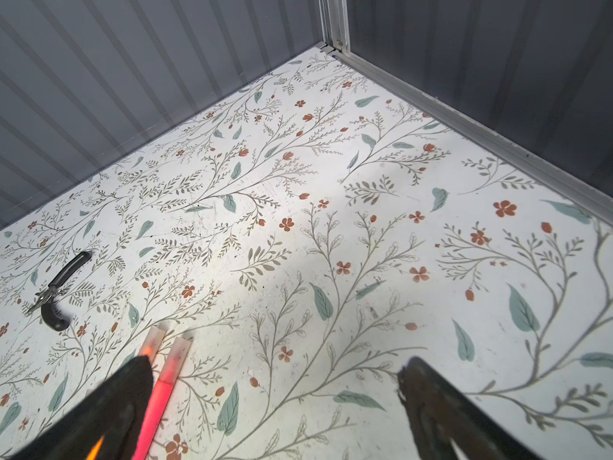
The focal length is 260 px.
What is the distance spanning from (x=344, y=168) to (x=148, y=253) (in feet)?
0.865

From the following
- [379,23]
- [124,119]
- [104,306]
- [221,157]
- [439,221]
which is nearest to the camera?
[439,221]

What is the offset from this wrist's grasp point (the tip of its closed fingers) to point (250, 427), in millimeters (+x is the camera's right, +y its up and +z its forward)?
(-31, -92, 101)

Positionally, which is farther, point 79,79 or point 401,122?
point 79,79

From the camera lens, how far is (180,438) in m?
0.199

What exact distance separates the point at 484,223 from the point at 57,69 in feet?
1.990

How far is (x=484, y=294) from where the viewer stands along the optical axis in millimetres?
212

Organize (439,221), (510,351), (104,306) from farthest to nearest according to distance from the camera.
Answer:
(104,306)
(439,221)
(510,351)

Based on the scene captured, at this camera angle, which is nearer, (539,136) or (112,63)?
(539,136)

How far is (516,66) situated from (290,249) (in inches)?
11.35

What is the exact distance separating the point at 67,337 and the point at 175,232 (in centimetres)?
16.4

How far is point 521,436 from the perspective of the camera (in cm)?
17.0

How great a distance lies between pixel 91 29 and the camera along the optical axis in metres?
0.353

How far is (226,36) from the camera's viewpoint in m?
0.446

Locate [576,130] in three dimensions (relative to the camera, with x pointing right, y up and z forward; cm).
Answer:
(24.9, 8.7, 27.1)

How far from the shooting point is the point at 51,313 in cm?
28.3

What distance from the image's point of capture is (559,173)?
25.9 cm

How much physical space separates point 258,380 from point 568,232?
0.873ft

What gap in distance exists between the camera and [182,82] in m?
0.458

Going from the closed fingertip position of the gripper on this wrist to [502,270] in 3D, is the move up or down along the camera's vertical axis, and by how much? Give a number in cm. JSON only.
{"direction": "up", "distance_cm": 2.0}

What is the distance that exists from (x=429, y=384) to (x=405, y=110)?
0.324m

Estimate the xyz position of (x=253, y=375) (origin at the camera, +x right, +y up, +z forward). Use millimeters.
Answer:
(-45, -114, 213)

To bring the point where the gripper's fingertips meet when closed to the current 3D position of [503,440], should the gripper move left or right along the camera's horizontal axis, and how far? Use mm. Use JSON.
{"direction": "right", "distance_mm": 57}

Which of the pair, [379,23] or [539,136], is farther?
[379,23]

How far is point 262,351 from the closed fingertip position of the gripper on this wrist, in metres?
0.139

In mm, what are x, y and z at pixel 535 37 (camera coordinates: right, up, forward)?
(209, 166, 260)

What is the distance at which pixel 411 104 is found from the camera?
340 mm
